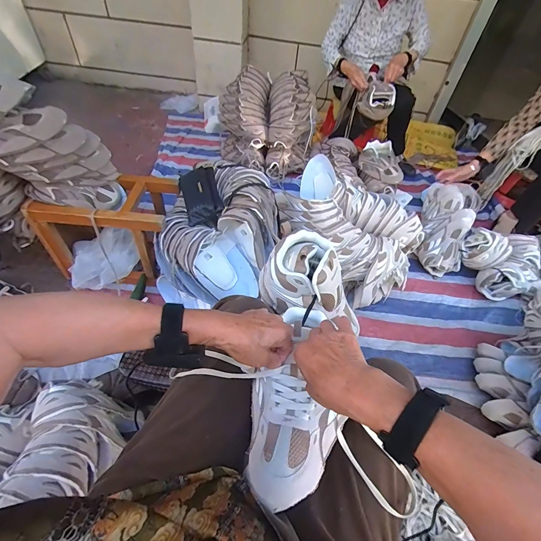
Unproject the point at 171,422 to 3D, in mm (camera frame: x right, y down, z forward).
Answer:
(-139, 214, 415)

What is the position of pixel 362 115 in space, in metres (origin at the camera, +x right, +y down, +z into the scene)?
(0.423, -0.712, 1.347)

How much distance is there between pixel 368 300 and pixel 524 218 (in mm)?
914

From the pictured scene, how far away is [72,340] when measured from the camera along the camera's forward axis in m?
0.272

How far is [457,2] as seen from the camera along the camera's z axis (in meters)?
1.446

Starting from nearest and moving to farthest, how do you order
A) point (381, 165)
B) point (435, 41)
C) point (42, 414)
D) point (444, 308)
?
1. point (42, 414)
2. point (444, 308)
3. point (381, 165)
4. point (435, 41)

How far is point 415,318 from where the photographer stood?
1067mm

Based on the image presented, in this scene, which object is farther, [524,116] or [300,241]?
[524,116]

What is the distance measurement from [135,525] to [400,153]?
1.750 meters

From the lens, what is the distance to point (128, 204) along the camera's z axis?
863 mm

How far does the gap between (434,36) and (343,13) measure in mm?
626

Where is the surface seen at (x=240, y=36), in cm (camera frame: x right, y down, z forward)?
(-15.9, -122.6, 154.1)

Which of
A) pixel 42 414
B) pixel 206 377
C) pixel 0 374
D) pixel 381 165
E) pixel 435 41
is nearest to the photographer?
pixel 0 374

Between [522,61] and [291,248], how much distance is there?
6.193ft

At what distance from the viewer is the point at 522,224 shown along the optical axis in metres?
1.280

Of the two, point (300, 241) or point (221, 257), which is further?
point (221, 257)

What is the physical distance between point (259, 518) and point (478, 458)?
0.871ft

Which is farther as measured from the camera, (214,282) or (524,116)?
(524,116)

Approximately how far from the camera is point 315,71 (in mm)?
1789

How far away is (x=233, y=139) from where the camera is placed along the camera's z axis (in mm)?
1477

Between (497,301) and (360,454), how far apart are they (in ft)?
3.431

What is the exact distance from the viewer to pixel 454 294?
1.151m

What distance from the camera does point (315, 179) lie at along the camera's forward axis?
1140mm
